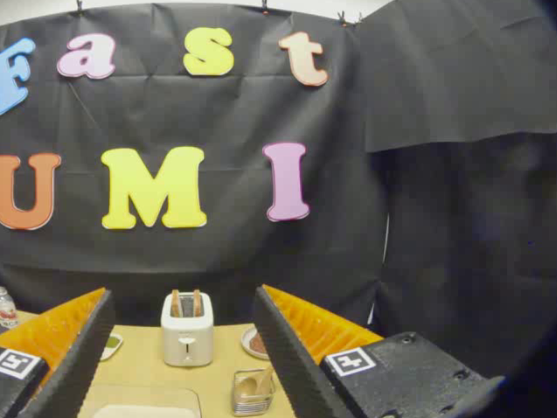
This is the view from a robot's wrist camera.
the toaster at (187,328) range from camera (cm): 58.0
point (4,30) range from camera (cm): 46.7
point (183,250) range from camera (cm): 92.2
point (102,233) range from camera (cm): 81.1
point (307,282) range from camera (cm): 109.7
